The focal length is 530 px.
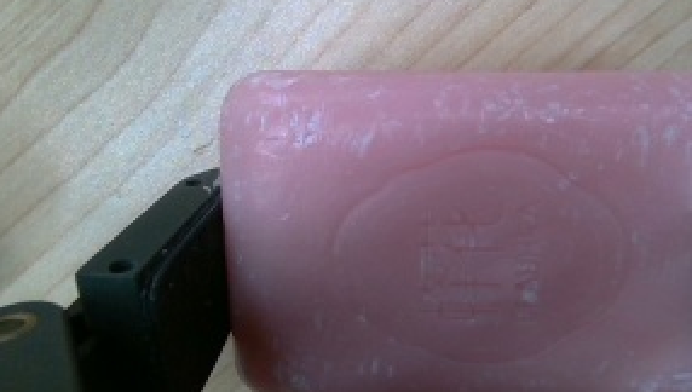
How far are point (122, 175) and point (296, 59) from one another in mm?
43

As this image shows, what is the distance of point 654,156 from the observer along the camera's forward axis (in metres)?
0.063

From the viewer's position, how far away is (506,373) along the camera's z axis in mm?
71

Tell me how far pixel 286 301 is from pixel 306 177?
0.68 inches

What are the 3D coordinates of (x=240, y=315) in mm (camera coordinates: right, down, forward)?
(-14, 17, 77)

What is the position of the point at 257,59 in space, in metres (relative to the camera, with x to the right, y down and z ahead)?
(-0.017, -0.026, 0.103)

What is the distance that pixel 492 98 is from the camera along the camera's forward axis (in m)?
0.066

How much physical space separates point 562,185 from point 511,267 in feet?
0.042

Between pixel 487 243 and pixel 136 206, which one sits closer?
pixel 487 243

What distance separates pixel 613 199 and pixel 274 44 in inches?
2.67

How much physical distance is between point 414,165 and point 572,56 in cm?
4.9

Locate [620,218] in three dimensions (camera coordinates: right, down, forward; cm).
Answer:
(3.6, 0.3, 6.5)

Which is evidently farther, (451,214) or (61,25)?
(61,25)

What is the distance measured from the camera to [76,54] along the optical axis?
0.109 meters

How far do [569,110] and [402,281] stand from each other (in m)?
0.031

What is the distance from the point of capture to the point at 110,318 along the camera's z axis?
65 millimetres

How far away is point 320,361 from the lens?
7.4 cm

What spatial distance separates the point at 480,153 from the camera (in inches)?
2.60

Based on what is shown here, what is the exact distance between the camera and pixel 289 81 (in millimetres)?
71

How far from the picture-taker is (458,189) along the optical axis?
67mm

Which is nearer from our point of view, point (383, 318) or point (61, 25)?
point (383, 318)
